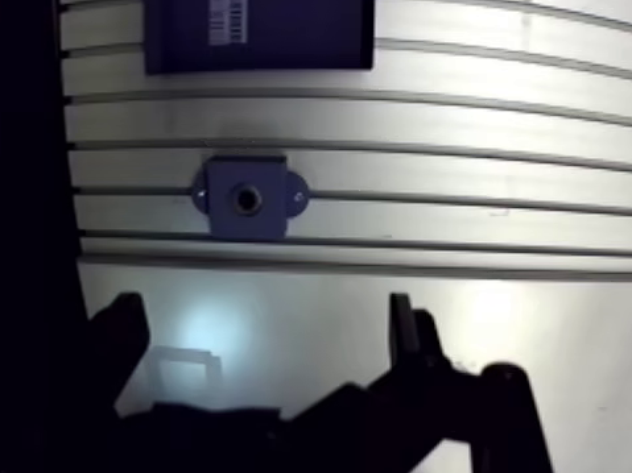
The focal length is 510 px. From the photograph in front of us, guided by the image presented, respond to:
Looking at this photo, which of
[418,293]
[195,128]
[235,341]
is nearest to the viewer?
[195,128]

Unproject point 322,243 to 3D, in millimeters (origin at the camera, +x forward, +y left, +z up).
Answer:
(522, -7, -7)

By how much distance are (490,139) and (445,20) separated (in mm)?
124

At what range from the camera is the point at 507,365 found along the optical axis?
0.115m

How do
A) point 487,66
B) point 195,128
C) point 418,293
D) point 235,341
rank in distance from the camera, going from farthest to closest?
point 235,341 → point 418,293 → point 195,128 → point 487,66

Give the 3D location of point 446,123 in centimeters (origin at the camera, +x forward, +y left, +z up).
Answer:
(46.4, -12.4, 10.9)

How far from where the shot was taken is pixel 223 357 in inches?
22.36

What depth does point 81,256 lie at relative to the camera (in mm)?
540

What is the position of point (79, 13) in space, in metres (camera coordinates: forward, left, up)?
(0.444, 0.247, 0.229)

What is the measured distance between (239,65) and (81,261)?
283mm

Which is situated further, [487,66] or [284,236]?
[284,236]

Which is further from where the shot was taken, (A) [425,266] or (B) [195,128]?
(A) [425,266]

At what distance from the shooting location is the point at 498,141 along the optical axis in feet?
1.529

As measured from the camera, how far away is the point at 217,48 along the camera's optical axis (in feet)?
1.464

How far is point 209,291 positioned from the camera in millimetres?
538

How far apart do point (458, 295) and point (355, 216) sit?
0.139 m

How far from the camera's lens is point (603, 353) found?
0.534 m

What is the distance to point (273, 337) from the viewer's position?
0.554 meters

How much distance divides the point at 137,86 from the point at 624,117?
0.502 meters

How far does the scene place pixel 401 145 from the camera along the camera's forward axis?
48.2 centimetres

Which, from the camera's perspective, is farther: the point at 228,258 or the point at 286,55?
the point at 228,258

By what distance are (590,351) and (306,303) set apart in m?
0.345

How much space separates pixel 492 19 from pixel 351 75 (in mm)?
146
